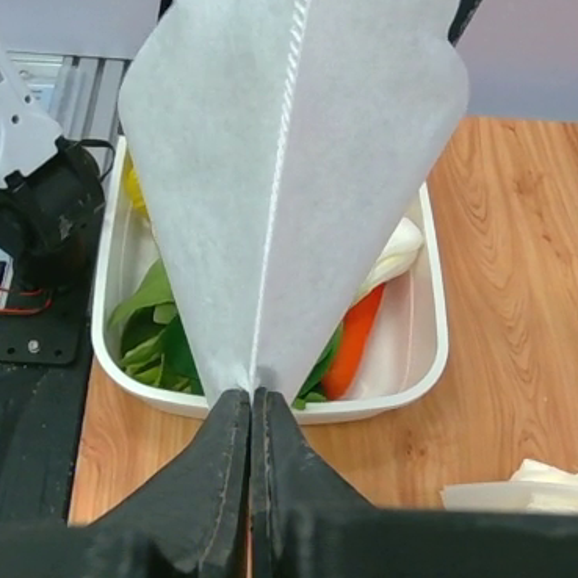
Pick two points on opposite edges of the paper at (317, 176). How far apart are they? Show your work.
Real size ≈ 6.5 cm
Opposite edges: (141, 183), (427, 172)
Apparent size = sqrt((427 - 141)^2 + (183 - 172)^2) = 286 px
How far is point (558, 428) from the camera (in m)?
0.57
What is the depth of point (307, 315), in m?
0.15
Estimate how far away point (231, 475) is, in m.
0.10
